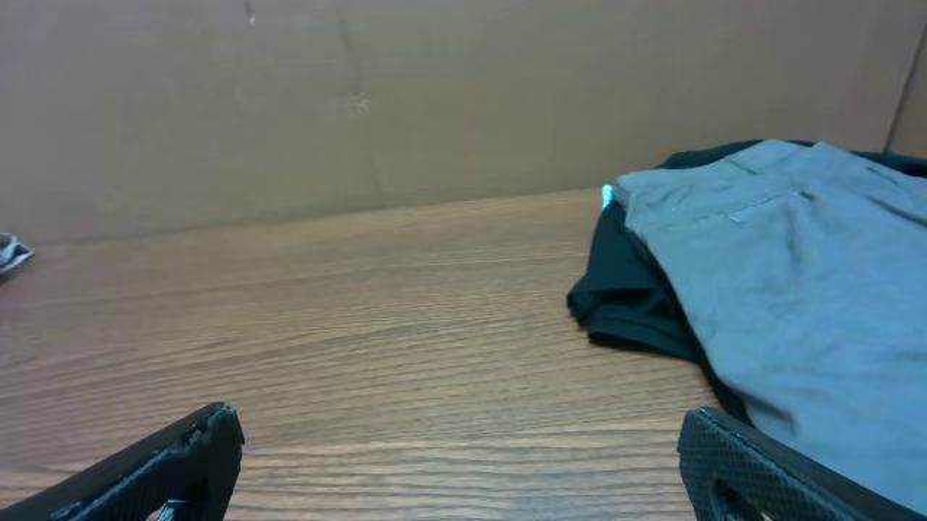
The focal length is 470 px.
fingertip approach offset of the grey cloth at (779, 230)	29.8 cm
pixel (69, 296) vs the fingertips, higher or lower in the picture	Higher
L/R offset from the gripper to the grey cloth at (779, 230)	Right by 26.8 cm
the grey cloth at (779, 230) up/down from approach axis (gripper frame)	Down by 7.1 cm
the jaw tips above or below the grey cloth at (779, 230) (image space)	Below
